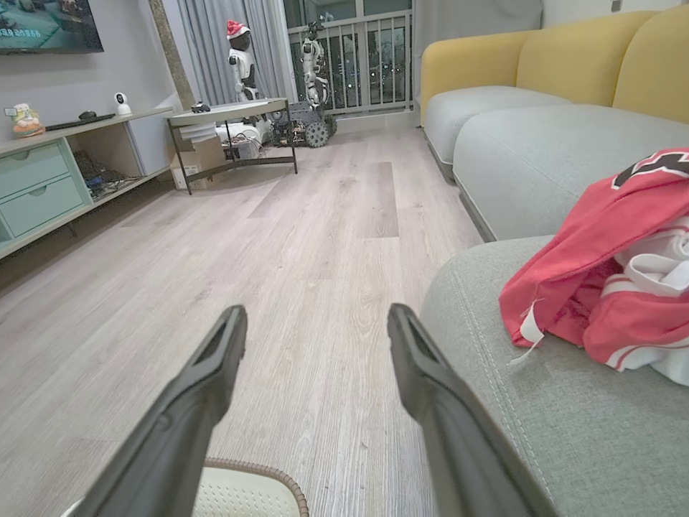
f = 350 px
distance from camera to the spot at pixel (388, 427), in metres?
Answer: 0.653 metres
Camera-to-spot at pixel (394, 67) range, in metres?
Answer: 3.449 metres
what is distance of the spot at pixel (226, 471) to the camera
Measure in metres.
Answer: 0.441 metres
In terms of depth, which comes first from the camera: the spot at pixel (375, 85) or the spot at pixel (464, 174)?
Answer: the spot at pixel (464, 174)
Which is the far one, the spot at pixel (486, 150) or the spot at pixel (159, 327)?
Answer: the spot at pixel (486, 150)
